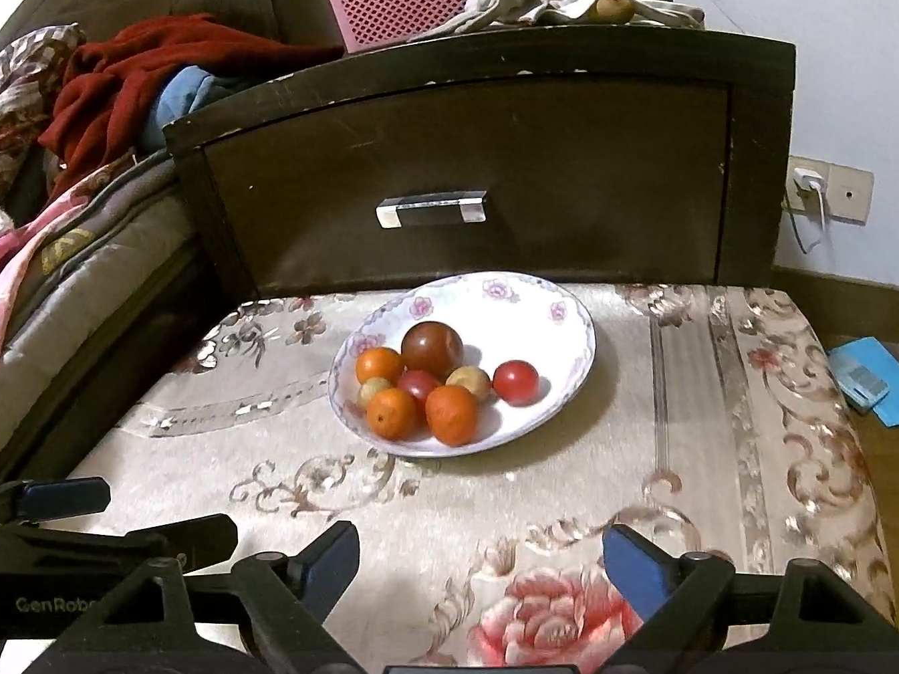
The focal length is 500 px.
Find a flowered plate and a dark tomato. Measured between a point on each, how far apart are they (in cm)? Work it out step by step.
Flowered plate: at (549, 314), depth ~ 35.2 cm
Dark tomato: at (432, 346), depth ~ 32.1 cm
Offset across the image ~ 8.5 cm
Depth offset = 35.2 - 32.1 = 3.1 cm
Total distance = sqrt(offset across the image**2 + depth offset**2) = sqrt(8.5**2 + 3.1**2) = 9.0 cm
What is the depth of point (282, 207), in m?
0.402
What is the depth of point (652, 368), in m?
0.325
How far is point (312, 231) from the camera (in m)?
0.415
